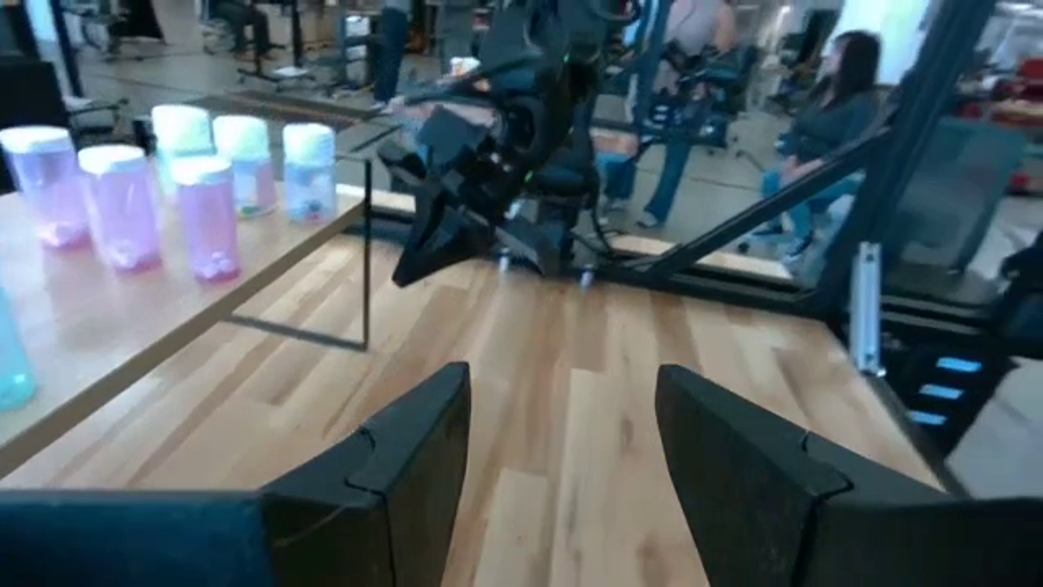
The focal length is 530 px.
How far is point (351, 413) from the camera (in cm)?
41.4
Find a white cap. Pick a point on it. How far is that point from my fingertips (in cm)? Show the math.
Where the fingertips would meet: pixel (573, 390), depth ≈ 11.0 cm
White cap: pixel (310, 145), depth ≈ 36.1 cm
Ahead = object depth - fingertip depth = 36.1 - 11.0 = 25.1 cm
Right of the fingertips ≈ -15.8 cm
Down from the fingertips ≈ -12.3 cm
Straight-line distance = sqrt(ahead^2 + right^2 + down^2) = sqrt(25.1^2 + (-15.8)^2 + (-12.3)^2) = 32.1 cm
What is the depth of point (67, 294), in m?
0.257
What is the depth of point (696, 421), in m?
0.088
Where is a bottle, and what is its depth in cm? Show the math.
Location: (38, 145)
Edges: (31, 125), (66, 248)
Span in pixels = sqrt((66 - 31)^2 + (248 - 125)^2) = 128 px
Actual span ≈ 6.6 cm
Depth = focal length * actual span / span in pixels = 530 * 6.6 / 128 = 27.3 cm
